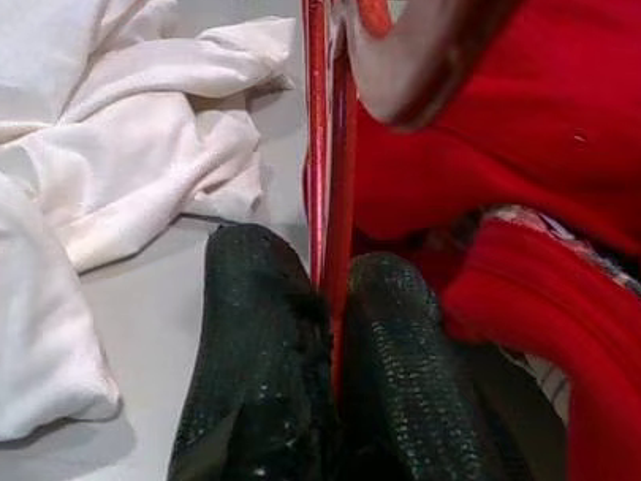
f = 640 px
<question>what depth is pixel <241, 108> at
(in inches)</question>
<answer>15.0 inches</answer>
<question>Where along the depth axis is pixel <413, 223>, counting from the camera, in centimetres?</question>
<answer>22.0 centimetres</answer>
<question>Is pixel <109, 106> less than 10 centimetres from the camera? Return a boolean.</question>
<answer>false</answer>
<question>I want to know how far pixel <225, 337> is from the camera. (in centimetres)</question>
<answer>6.8 centimetres</answer>
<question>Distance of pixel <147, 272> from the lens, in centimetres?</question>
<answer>26.3 centimetres</answer>
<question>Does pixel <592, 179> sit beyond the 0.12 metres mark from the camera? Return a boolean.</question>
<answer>true</answer>
